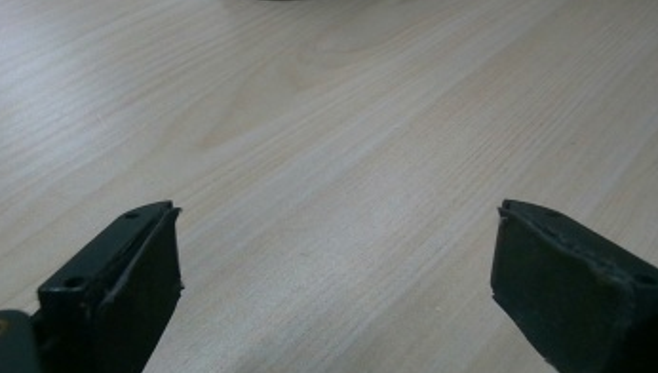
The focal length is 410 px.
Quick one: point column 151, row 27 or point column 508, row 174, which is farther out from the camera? Point column 151, row 27 is deeper.
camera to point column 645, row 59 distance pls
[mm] Somewhere near 218 mm.
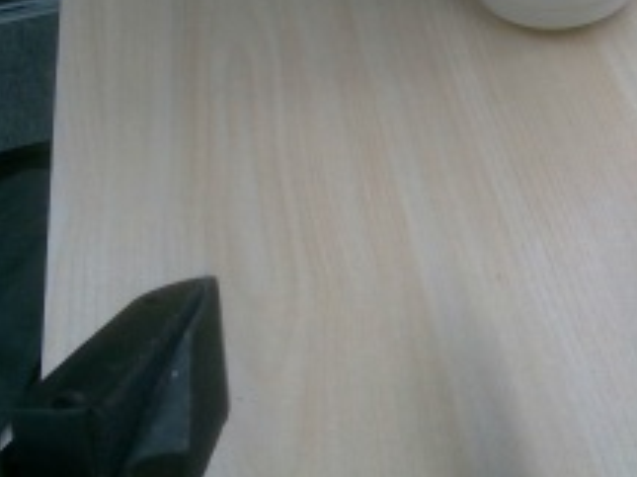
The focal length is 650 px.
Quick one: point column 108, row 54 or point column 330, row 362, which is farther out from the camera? Point column 108, row 54 is deeper.
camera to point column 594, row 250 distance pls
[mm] Somewhere near 182 mm.
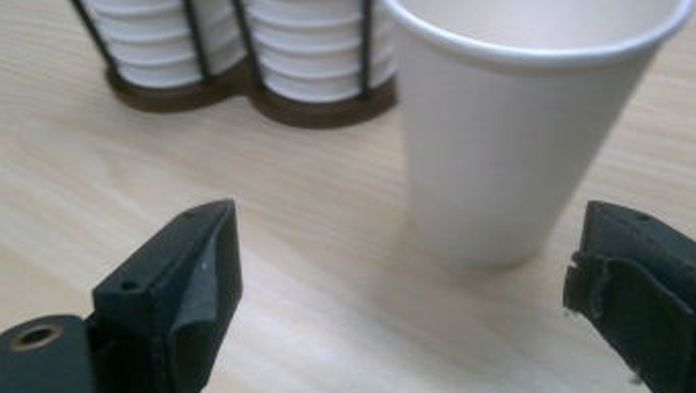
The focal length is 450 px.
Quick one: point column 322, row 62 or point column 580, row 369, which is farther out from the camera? Point column 322, row 62 is deeper.
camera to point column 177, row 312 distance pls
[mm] Somewhere near 71 mm.
